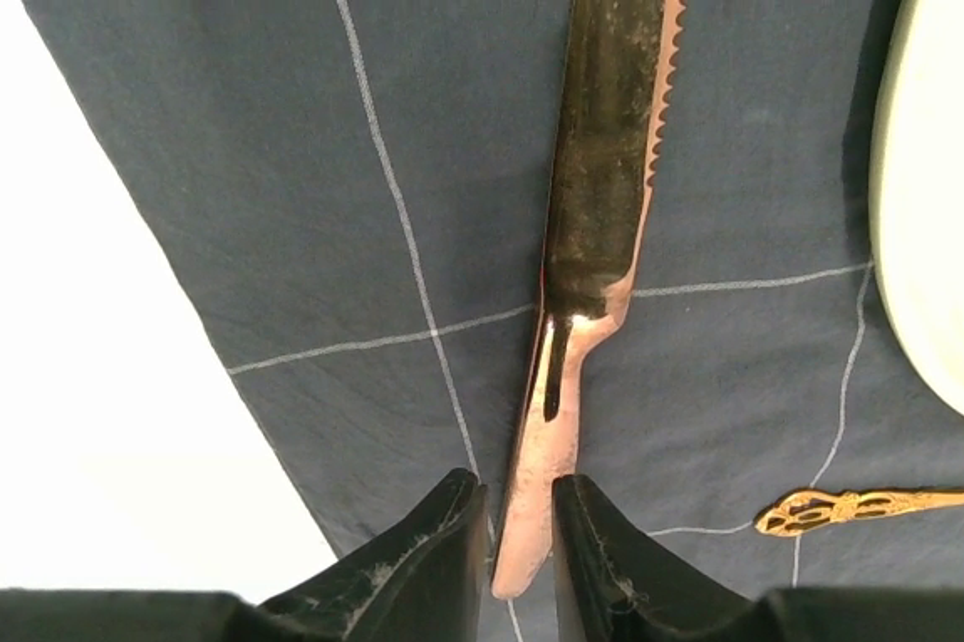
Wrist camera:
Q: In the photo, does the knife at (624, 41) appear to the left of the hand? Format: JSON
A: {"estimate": false}
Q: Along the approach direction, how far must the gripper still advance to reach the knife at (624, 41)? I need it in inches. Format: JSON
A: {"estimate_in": 1}
